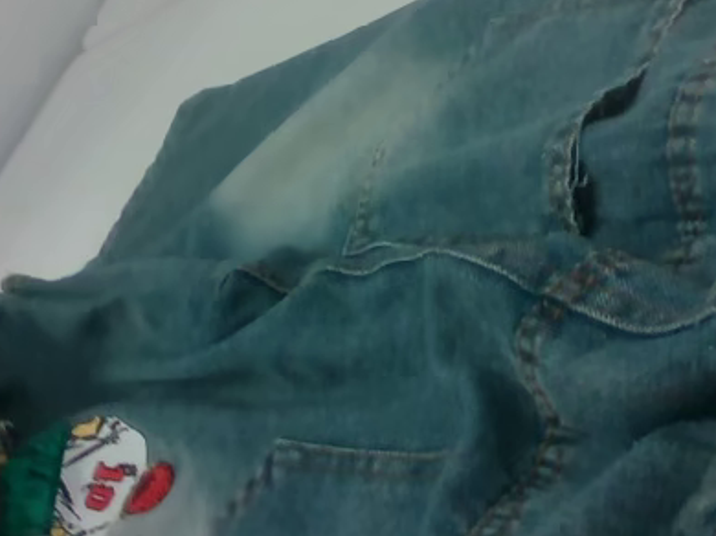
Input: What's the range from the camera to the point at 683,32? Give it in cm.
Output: 35.3 centimeters
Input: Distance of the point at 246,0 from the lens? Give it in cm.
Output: 71.6 centimeters
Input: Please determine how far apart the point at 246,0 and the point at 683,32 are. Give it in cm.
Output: 41.6 centimeters
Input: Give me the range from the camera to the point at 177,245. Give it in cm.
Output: 55.6 centimeters
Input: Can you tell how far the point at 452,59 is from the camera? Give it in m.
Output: 0.453 meters
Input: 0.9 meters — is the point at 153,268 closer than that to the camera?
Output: Yes
